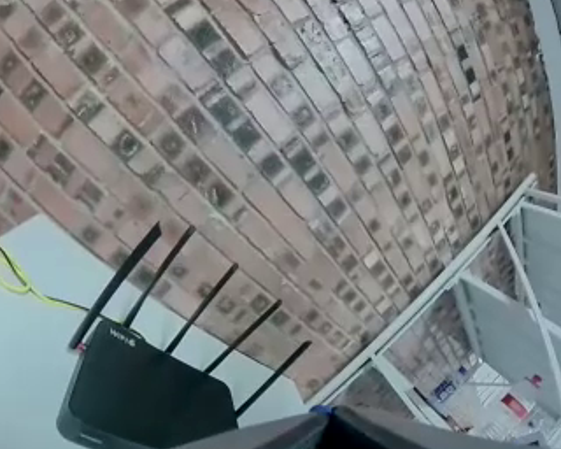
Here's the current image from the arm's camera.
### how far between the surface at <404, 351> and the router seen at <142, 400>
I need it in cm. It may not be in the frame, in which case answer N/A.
Around 105.0 cm

